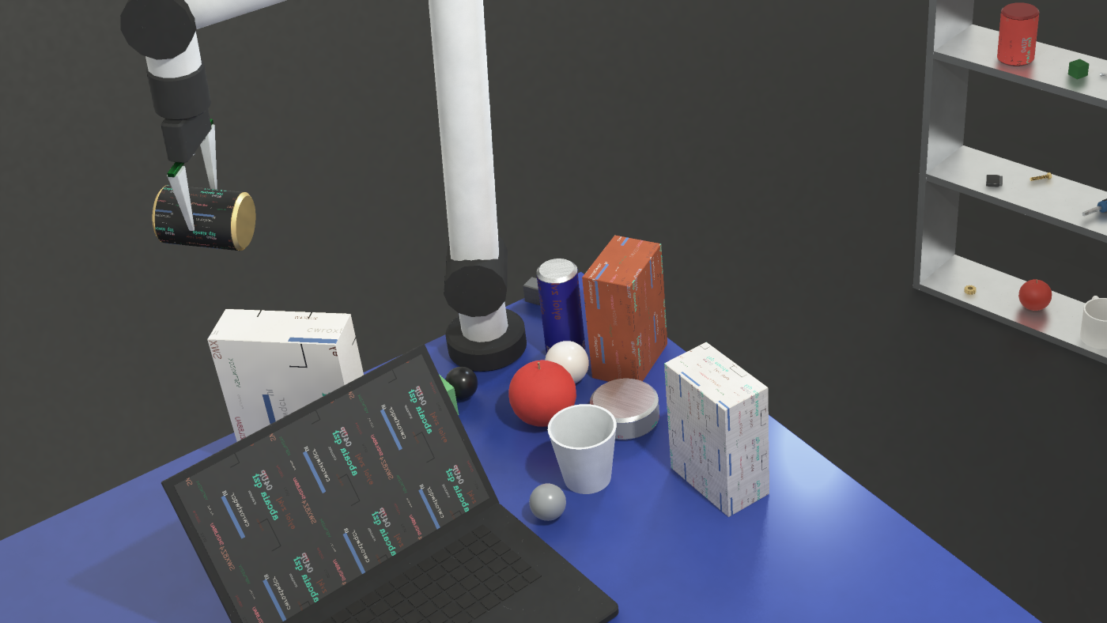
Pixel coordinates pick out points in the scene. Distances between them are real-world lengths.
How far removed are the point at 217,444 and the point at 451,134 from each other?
502mm

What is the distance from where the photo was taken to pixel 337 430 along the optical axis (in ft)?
5.499

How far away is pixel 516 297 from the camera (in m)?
3.650

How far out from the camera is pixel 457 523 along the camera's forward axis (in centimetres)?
173.4

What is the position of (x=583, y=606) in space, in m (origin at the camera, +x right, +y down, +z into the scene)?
(0.032, 0.318, 1.616)

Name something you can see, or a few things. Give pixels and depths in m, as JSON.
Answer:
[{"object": "cup", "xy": [583, 433], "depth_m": 1.797}, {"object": "ball", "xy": [569, 358], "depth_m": 1.907}]

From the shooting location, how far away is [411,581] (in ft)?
5.481

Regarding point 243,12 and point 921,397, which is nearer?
point 243,12

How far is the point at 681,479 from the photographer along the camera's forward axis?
1780mm

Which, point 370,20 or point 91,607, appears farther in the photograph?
point 370,20

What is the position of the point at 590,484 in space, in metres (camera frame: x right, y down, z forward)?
(0.043, 0.203, 1.763)

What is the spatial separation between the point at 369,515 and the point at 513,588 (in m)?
0.183

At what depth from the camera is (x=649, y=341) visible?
1928 millimetres

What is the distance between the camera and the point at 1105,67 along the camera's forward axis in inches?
119.35

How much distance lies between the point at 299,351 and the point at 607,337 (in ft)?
1.291

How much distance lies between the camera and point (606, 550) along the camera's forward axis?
1.697 metres

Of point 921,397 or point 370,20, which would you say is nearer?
point 921,397

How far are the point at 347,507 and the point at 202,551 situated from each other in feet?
0.548
